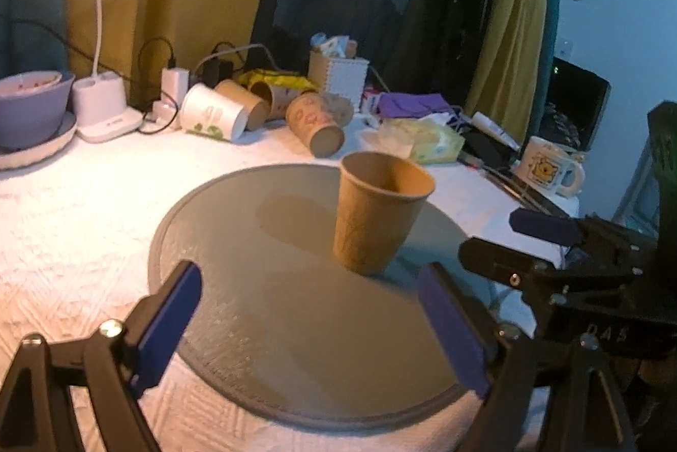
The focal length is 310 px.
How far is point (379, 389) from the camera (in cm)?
15.6
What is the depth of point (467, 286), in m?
0.245
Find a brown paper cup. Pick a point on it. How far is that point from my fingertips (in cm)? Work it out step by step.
Where the fingertips would meet: at (307, 265), depth ≈ 13.1 cm
Brown paper cup: at (378, 213), depth ≈ 20.6 cm
Forward = object depth - fingertip depth = 20.6 - 13.1 = 7.5 cm
Right of the fingertips ≈ 4.8 cm
Down from the fingertips ≈ -1.5 cm
Total distance = sqrt(forward^2 + right^2 + down^2) = sqrt(7.5^2 + 4.8^2 + (-1.5)^2) = 9.0 cm
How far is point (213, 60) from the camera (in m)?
0.482
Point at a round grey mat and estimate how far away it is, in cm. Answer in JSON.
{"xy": [228, 312], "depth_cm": 19.1}
